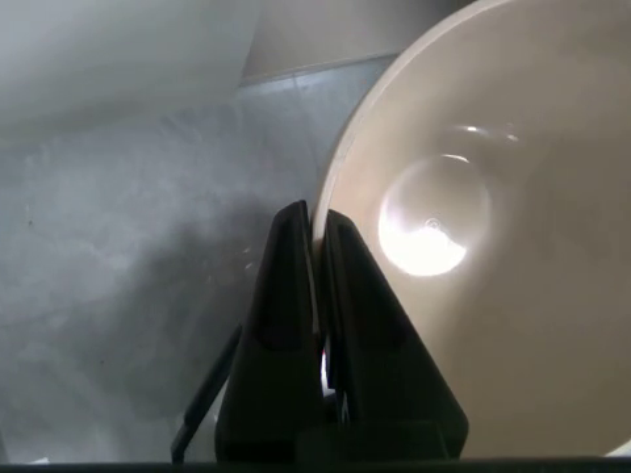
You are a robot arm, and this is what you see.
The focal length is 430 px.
Prompt: I wonder if the spot at pixel 292,20 is further away from the camera than the bowl at 519,237. Yes or no?
Response: Yes

Prompt: How far does the camera sit from the spot at pixel 351,76? Answer in a sentence.
Response: The camera is 69.0 cm from the spot at pixel 351,76.

Prompt: Can you tell me whether the spot at pixel 21,323 or the spot at pixel 611,427 is closer to the camera? Answer in a sentence.
Response: The closer one is the spot at pixel 611,427.

Prompt: For this image, determine the depth of the spot at pixel 281,114. Tell me briefly.
Response: Looks like 66.4 cm.

Prompt: Distance of the spot at pixel 464,338 from the lens? Tell me briefly.
Response: Looks like 16.9 cm.

Prompt: Report the depth value at the spot at pixel 111,146. Tell me briefly.
Response: Looks like 59.2 cm.

Prompt: What's the length of the vector from the bowl at 519,237 to the spot at pixel 21,323? Tell me briefly.
Response: Around 65.8 cm.

